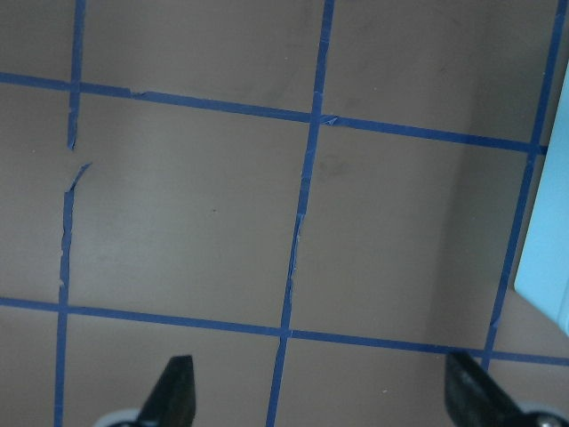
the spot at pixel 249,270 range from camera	46 centimeters
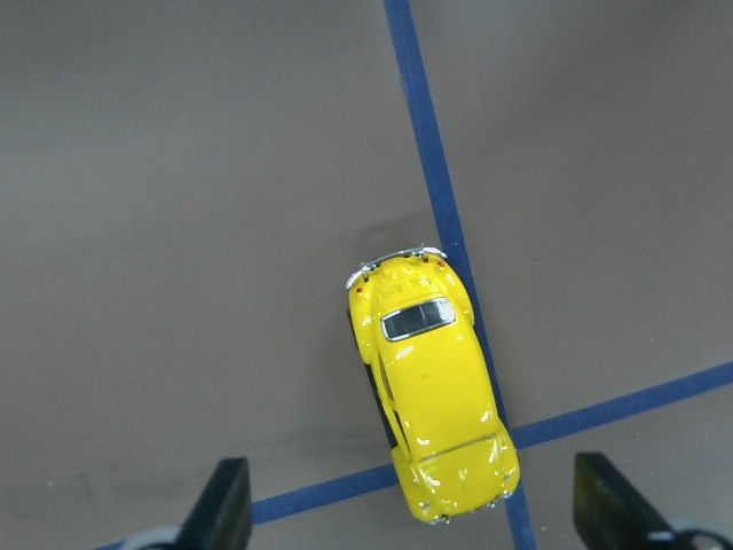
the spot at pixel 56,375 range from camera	21 centimeters
